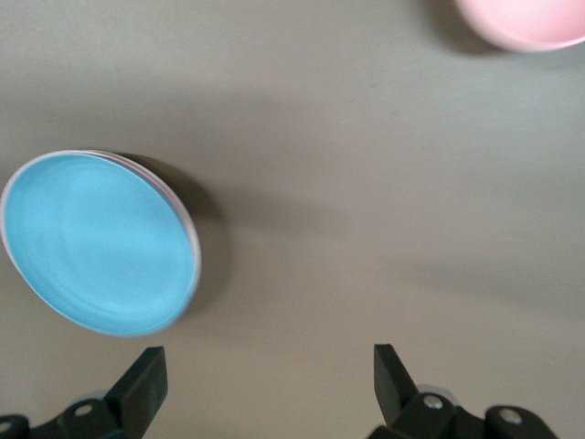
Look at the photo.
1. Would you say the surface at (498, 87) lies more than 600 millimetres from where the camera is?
no
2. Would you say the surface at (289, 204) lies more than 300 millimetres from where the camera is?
yes
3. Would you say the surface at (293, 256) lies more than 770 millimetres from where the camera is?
no
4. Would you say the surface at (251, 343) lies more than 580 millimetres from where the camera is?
no
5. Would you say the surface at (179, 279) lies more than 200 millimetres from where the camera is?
yes
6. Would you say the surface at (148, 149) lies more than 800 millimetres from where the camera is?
no
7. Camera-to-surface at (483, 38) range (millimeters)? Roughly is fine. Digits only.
285
